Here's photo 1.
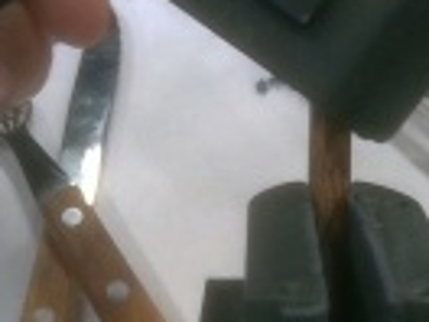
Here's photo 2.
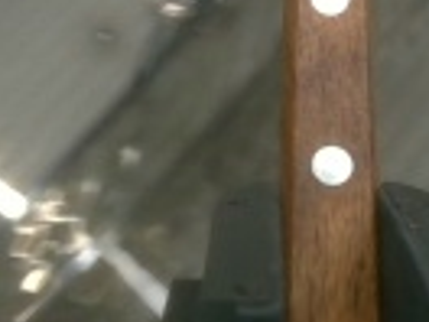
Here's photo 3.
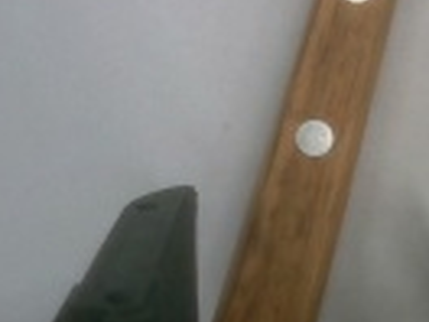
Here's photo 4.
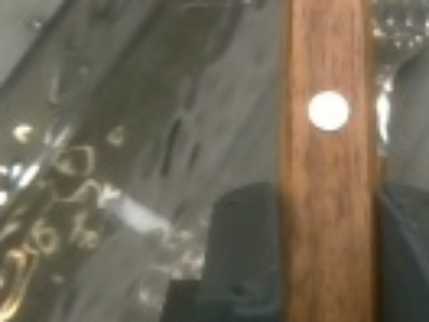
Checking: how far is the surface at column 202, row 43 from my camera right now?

8.3 in

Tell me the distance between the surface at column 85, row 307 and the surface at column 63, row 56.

2.8 in

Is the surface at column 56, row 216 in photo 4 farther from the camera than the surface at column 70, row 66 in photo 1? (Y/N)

N

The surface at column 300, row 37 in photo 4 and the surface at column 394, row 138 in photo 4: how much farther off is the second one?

5.6 in

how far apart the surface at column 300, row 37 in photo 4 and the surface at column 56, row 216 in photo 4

4.1 in

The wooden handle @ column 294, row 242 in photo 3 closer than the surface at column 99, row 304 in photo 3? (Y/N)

N

